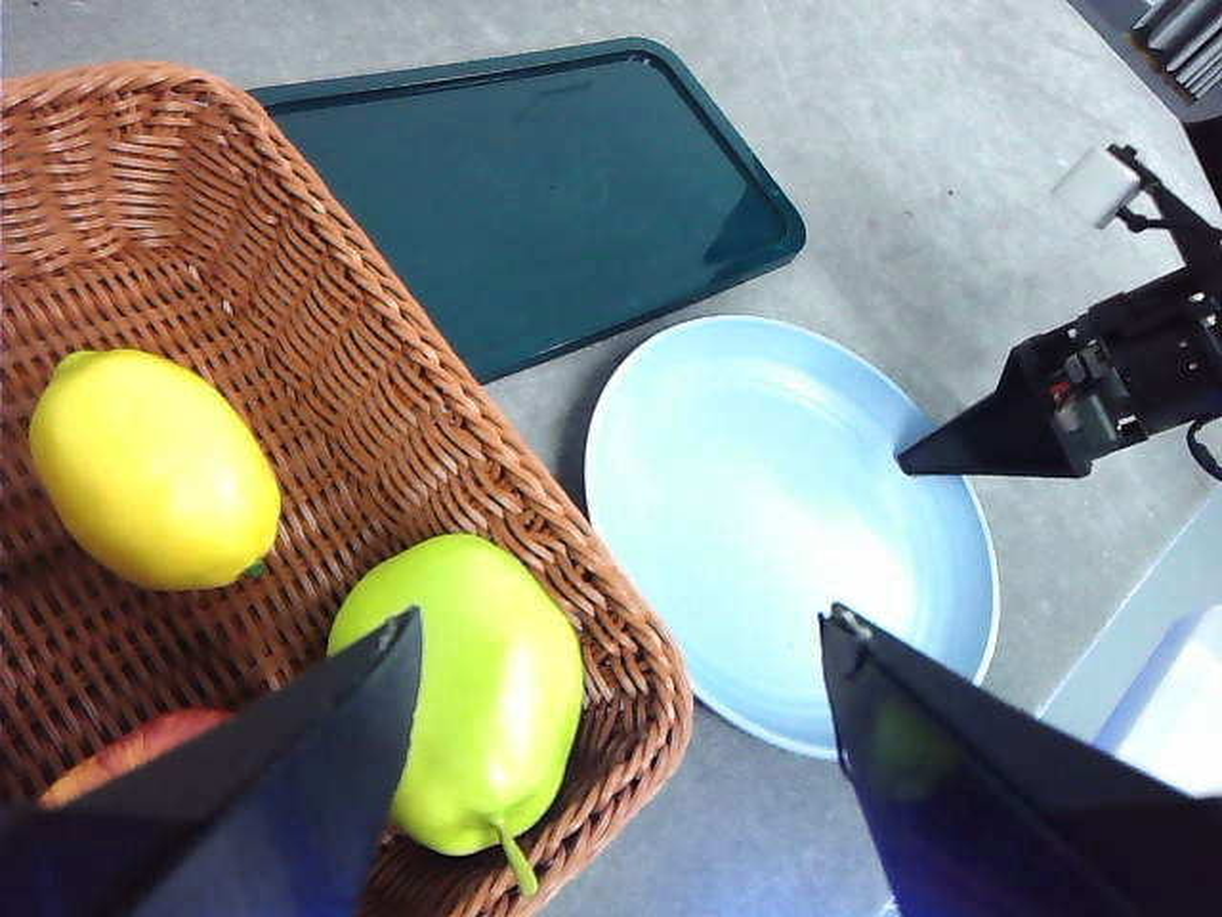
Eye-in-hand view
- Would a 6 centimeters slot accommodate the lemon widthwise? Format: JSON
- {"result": false}
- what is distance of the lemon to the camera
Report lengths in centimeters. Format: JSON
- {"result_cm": 23}
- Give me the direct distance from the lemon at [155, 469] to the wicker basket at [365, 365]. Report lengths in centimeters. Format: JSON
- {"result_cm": 8}
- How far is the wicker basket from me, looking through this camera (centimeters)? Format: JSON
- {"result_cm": 30}
